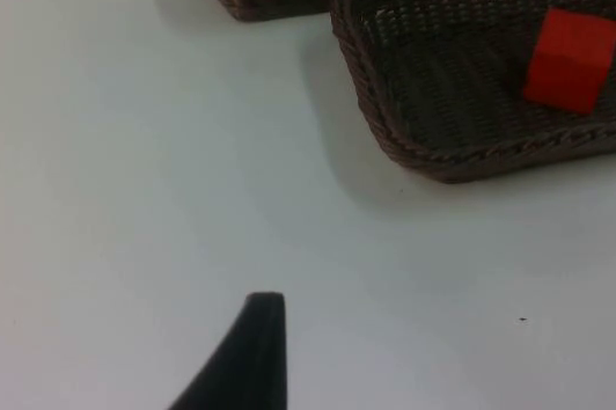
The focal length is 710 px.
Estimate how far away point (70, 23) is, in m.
0.61
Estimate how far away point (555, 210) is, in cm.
47.4
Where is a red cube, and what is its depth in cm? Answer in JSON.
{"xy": [574, 50], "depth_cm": 48.4}
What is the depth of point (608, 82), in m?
0.53
